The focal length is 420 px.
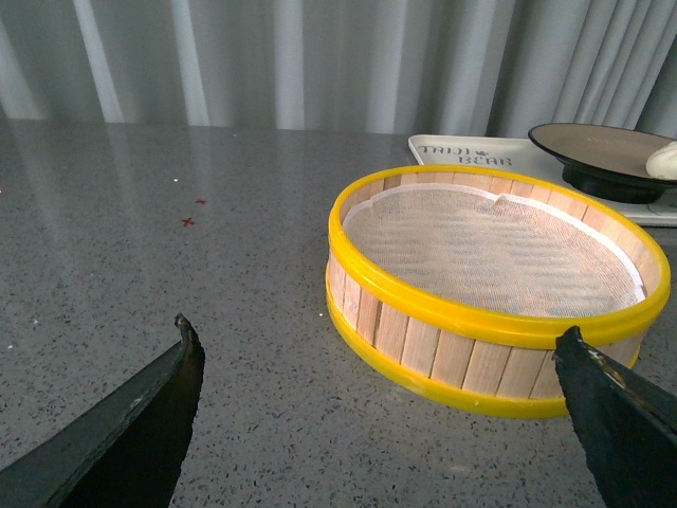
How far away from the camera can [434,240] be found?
34.0 cm

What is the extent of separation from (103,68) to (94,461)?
2.421 feet

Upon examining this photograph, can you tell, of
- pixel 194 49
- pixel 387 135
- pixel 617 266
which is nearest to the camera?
pixel 617 266

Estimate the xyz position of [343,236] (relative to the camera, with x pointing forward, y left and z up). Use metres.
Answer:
(0.267, -0.003, 0.015)

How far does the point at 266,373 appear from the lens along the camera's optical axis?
0.828 ft

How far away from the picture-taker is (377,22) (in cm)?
63.0

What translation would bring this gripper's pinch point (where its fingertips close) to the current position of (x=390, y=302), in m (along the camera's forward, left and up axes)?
(0.124, -0.018, -0.004)

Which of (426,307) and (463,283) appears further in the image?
(463,283)

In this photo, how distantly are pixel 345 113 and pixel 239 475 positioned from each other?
2.066ft

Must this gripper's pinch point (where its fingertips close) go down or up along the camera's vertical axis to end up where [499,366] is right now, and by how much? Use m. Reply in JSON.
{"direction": "down", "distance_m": 0.036}

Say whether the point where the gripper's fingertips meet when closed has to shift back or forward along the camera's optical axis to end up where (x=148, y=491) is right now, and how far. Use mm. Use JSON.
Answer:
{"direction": "back", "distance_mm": 26}

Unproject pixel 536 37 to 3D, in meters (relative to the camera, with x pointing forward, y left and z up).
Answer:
(0.632, -0.300, 0.336)

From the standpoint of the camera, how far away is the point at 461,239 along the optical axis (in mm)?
344

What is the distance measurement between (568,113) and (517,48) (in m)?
0.136

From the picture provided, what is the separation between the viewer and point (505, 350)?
0.686ft

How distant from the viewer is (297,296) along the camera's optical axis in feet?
1.044

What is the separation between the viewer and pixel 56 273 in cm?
33.3

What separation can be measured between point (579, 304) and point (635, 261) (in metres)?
0.054

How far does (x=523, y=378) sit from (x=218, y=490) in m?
0.159

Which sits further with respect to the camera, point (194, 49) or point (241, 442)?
point (194, 49)

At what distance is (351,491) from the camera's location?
0.635 ft

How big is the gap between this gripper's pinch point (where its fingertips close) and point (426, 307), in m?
0.118

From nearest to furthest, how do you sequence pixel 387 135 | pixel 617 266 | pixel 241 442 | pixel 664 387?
pixel 241 442 → pixel 664 387 → pixel 617 266 → pixel 387 135

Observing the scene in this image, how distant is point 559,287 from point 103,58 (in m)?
0.690

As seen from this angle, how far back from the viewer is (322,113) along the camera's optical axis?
705 mm

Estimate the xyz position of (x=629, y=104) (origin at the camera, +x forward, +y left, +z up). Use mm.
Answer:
(682, -476, 254)
